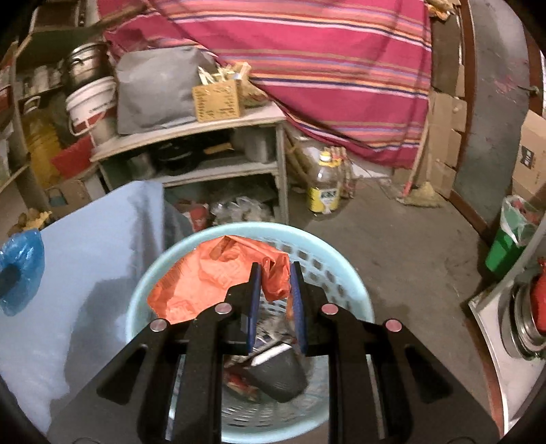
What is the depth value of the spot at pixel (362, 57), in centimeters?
around 75.7 cm
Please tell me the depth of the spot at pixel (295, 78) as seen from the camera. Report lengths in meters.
around 0.824 m
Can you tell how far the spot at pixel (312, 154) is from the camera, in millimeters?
around 1158 mm
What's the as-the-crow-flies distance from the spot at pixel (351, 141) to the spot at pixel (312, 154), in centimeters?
around 24.3 cm
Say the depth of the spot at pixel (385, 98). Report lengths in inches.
around 35.4 in
